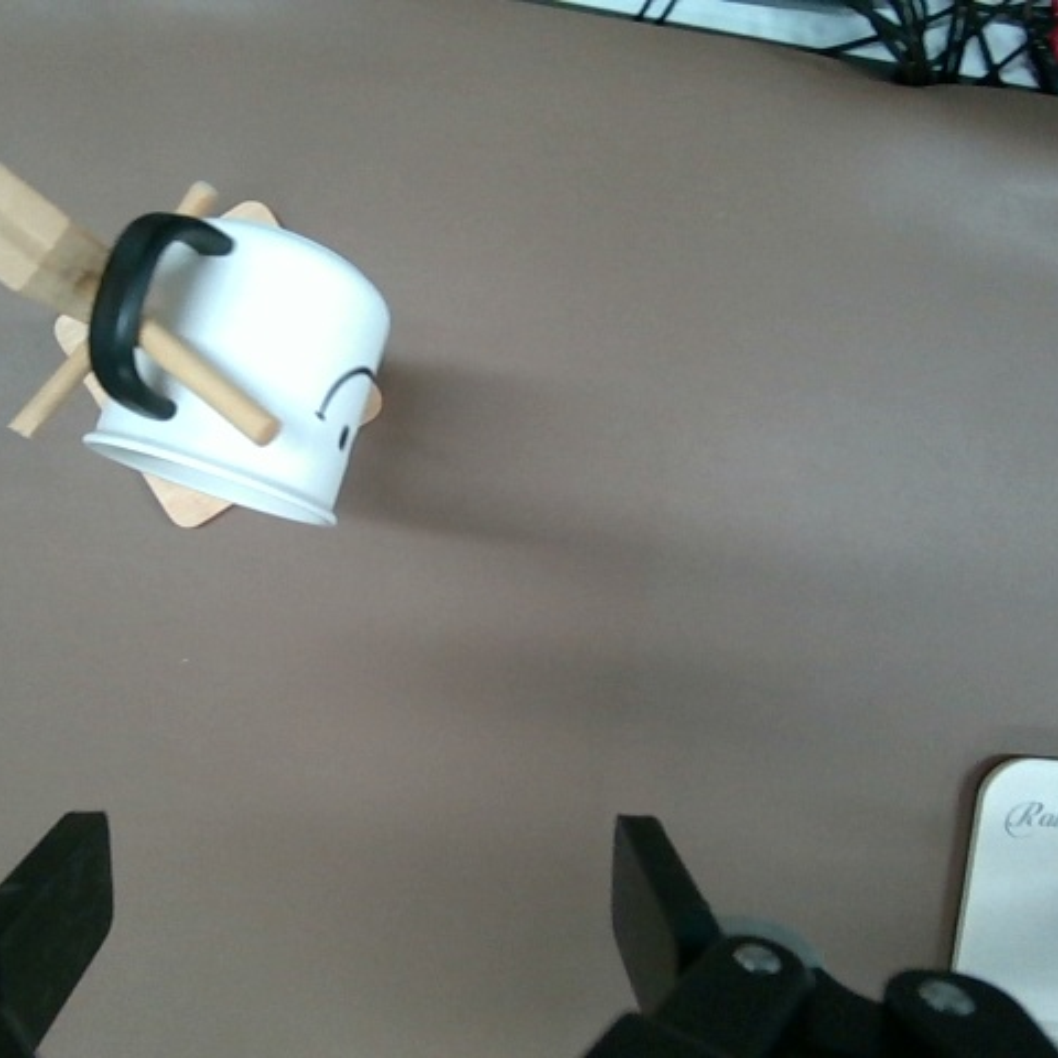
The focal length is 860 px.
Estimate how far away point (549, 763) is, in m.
0.60
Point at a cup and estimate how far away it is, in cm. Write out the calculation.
Pixel: (274, 309)
Opposite edges: (205, 493), (295, 235)
Size in the image = sqrt((295 - 205)**2 + (493 - 235)**2) = 273 px
Real size ~ 9.2 cm
Depth = focal length * real size / size in the image = 860 * 9.2 / 273 = 29.0 cm
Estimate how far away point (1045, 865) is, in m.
0.62
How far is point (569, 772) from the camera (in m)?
0.60
